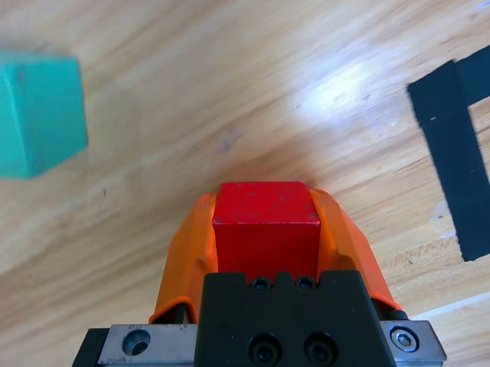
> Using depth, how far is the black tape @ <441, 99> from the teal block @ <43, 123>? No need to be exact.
Estimated: 159 millimetres.
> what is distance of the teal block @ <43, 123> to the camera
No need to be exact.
The depth is 110 millimetres.
